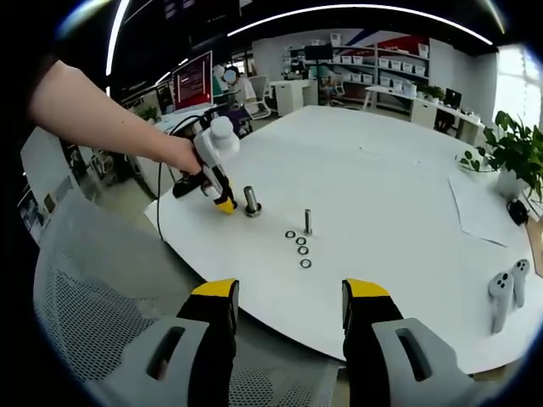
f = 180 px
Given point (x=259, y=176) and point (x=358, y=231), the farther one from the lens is point (x=259, y=176).
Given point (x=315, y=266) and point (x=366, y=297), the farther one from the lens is point (x=315, y=266).
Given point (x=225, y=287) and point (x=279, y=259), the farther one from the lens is point (x=279, y=259).
